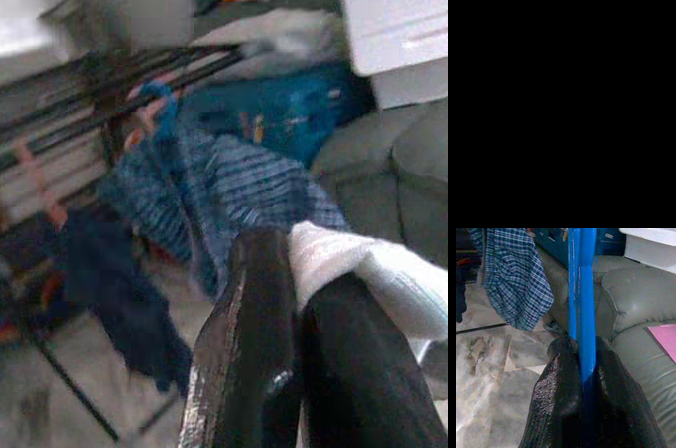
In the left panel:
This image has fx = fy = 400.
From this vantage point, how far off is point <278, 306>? approximately 6.2 cm
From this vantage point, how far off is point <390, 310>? approximately 6.7 cm
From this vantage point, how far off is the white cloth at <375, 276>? approximately 6.6 cm
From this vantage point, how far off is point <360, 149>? approximately 80.3 cm
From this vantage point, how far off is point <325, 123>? approximately 92.9 cm
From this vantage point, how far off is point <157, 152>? approximately 59.1 cm
